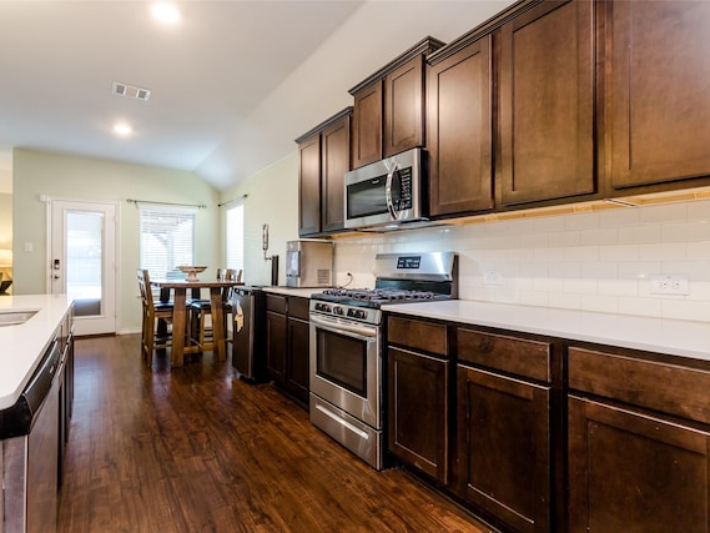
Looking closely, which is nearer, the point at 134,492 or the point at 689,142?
the point at 689,142

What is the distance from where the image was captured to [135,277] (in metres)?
6.16

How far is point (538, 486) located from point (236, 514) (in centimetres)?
130

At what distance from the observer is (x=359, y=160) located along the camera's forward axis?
2.86 metres

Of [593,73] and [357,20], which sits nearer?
[593,73]

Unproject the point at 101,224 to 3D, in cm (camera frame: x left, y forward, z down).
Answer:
(393, 594, -66)

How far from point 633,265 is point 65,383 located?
2.87 meters

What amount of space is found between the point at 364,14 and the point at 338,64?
1.70 feet

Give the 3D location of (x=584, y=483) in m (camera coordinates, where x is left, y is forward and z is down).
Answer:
(-0.78, 1.36, 0.74)

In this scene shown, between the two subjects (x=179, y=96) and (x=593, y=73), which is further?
(x=179, y=96)

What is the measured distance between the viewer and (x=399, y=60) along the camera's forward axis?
245cm

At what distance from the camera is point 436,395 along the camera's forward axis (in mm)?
1875

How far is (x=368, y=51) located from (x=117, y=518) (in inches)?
120

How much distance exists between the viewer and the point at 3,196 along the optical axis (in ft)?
24.6

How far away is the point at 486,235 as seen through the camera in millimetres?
2385

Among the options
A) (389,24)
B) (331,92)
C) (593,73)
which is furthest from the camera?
(331,92)

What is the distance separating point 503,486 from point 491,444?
0.16 m

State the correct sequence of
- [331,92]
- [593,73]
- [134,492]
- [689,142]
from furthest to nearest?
[331,92], [134,492], [593,73], [689,142]

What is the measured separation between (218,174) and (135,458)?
488 centimetres

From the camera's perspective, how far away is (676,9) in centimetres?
136

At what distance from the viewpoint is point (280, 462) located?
2.23 m

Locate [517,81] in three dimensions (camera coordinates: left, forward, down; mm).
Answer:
(-759, 1850, -866)

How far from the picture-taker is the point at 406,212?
236 centimetres
